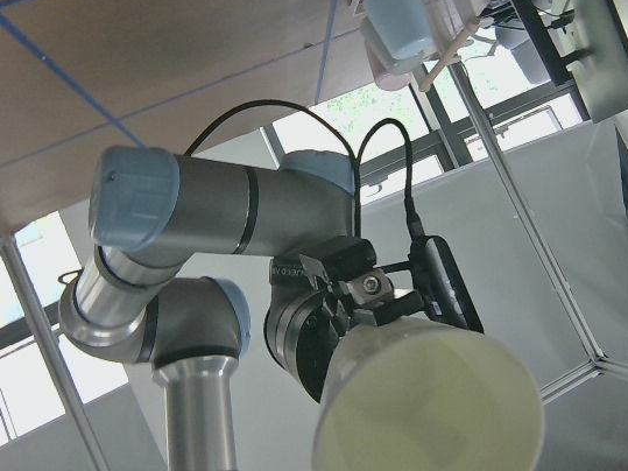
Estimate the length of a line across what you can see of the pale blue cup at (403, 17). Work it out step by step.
Physical span ≈ 7.1 cm
Edges: (375, 29), (426, 9)
Span in pixels = √((426 - 375)² + (29 - 9)²) = 55 px
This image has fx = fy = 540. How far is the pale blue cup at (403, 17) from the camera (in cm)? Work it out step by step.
Depth = focal length × physical span / span in pixels = 540 × 7.1 / 55 = 69.7 cm
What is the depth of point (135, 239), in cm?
40.8
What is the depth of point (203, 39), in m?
0.779
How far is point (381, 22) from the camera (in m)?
0.708
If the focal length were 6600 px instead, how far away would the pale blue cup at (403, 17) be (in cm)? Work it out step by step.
Depth = focal length × physical span / span in pixels = 6600 × 7.1 / 55 = 852.0 cm
